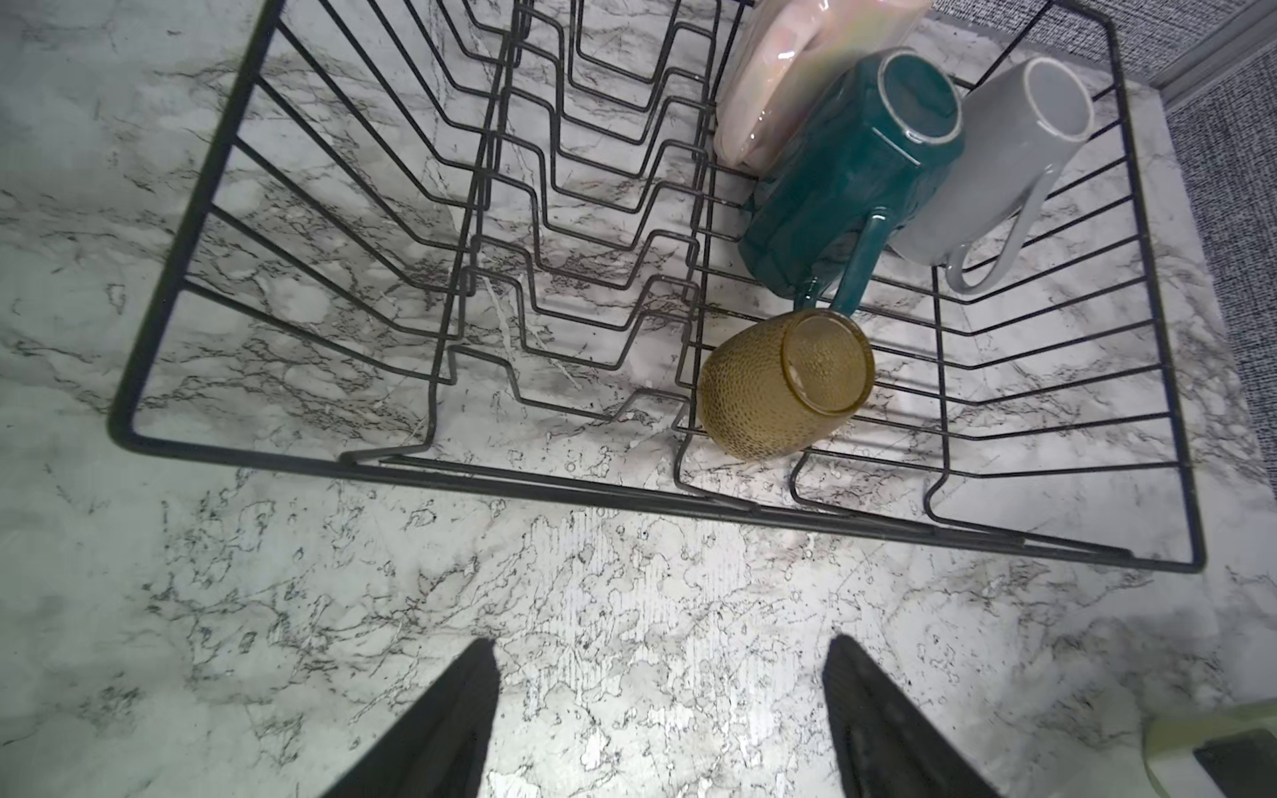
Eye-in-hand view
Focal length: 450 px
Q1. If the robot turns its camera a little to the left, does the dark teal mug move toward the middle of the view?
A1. no

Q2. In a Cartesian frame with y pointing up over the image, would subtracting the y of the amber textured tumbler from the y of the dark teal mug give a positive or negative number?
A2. positive

